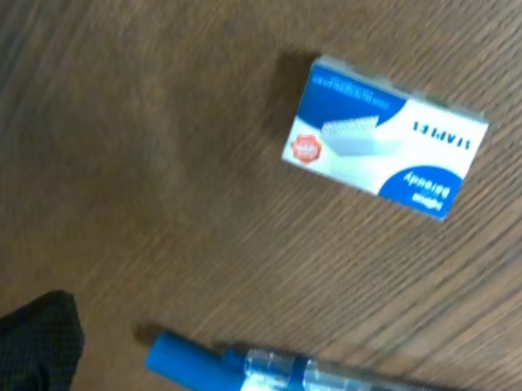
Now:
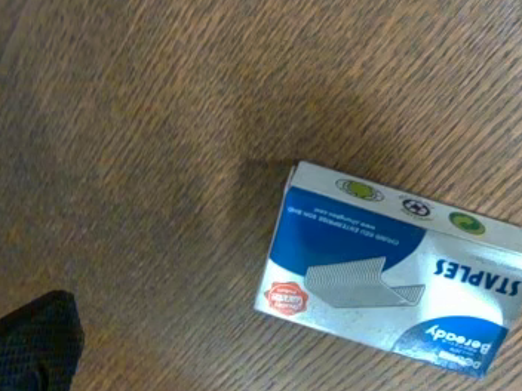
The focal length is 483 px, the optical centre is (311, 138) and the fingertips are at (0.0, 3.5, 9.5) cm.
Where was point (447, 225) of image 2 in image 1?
[423, 99]
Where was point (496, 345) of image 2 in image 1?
[453, 192]
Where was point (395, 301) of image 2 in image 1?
[383, 151]
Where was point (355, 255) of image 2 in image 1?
[357, 115]
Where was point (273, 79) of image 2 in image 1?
out of view
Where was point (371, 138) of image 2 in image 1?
[374, 40]
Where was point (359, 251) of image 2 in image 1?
[360, 112]
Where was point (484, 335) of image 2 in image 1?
[444, 182]
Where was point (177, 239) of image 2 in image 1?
[225, 115]
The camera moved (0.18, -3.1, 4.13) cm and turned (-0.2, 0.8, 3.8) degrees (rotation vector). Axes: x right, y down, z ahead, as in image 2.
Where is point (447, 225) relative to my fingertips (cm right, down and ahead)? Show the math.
Match in image 1: (423, 99)
Lens distortion: small
Without the rotation = (423, 99) rotated by (0.2, -0.8, -3.8) degrees = (413, 90)
Disparity in y = 90 - 225 = -135 px
Pixels from centre = 90 - 138 = -48 px
Depth = (focal length × move down - pixels from centre × move ahead) / disparity = (483 × (-3.1) - (-48) × 4.13) / (-135) = (-1497.3 - (-198.24)) / (-135) = -1299.06 / (-135) = 9.6 cm
Right of the camera = (x - centre x) × depth / focal length = (447 - 311) × 9.6 / 483 = 2.7 cm
Down from the camera = (y - centre y) × depth / focal length = (225 - 138) × 9.6 / 483 = 1.7 cm
From the fingertips = (right, down, depth) - fingertips = (2.7, 1.7, 9.6) - (0.0, 3.5, 9.5) = (2.7, -1.8, 0.1) cm
Would the fingertips close on that exact spot? maybe
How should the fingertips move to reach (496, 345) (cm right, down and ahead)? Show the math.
Match in image 1: (453, 192)
Lens distortion: small
Without the rotation = (453, 192) rotated by (0.2, -0.8, -3.8) degrees = (449, 181)
Disparity in y = 181 - 345 = -164 px
Pixels from centre = 181 - 138 = 43 px
Depth = (focal length × move down - pixels from centre × move ahead) / disparity = (483 × (-3.1) - 43 × 4.13) / (-164) = (-1497.3 - 177.59) / (-164) = -1674.89 / (-164) = 10.2 cm
Right of the camera = (x - centre x) × depth / focal length = (496 - 311) × 10.2 / 483 = 3.9 cm
Down from the camera = (y - centre y) × depth / focal length = (345 - 138) × 10.2 / 483 = 4.4 cm
From the fingertips = (right, down, depth) - fingertips = (3.9, 4.4, 10.2) - (0.0, 3.5, 9.5) = (3.9, 0.9, 0.7) cm
Would the fingertips close on that exact spot? maybe
